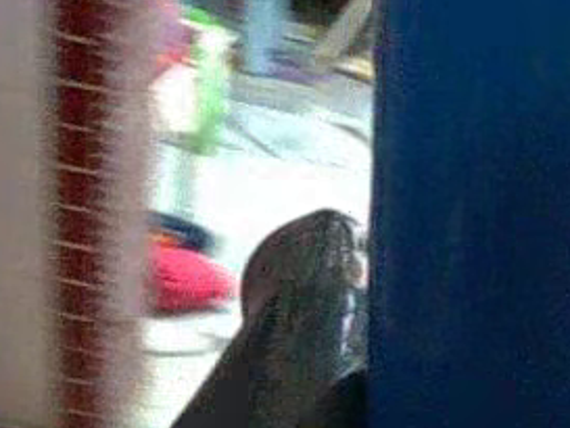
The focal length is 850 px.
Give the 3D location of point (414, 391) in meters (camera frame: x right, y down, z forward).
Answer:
(0.009, 0.012, 0.058)

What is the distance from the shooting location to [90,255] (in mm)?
1023

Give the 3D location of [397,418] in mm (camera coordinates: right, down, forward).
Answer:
(8, 14, 59)

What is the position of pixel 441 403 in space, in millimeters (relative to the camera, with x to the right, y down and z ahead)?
(11, 13, 57)

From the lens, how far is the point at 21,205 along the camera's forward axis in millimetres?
1013

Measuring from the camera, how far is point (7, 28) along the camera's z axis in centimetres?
92.1

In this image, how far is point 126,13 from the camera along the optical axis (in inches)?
37.89

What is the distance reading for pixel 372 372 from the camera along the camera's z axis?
60 mm

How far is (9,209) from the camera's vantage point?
101.8cm

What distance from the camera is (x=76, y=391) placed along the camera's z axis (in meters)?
1.121

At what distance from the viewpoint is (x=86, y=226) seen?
100.5 centimetres

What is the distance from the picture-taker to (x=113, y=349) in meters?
1.147
